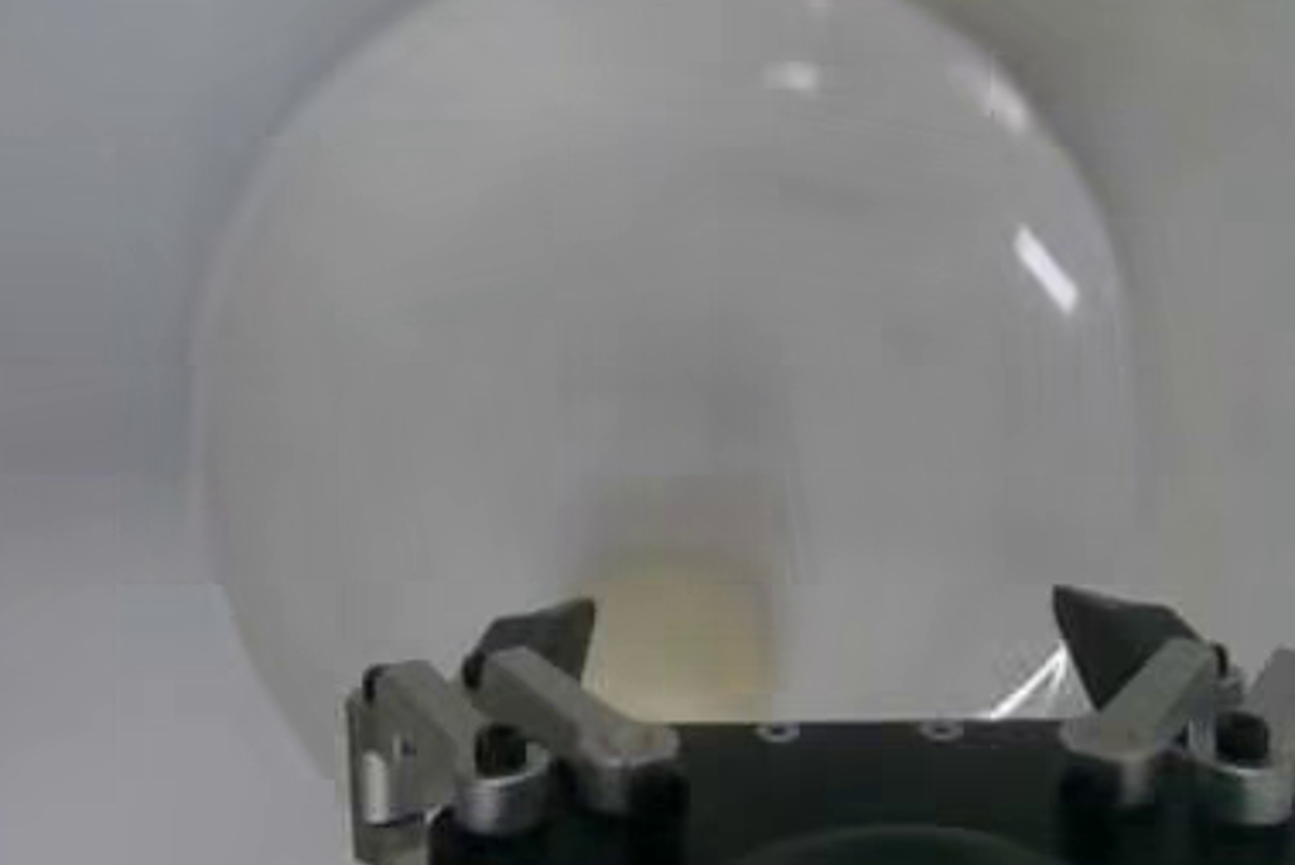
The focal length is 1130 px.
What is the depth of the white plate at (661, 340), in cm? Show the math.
Real size: about 30.4 cm
Opposite edges: (196, 364), (1123, 302)
Size in pixels = sqrt((1123 - 196)^2 + (364 - 302)^2) = 929 px
Depth = focal length * real size / size in pixels = 1130 * 30.4 / 929 = 37.0 cm
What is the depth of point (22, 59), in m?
0.324
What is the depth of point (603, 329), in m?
0.373
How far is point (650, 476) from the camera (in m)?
0.378
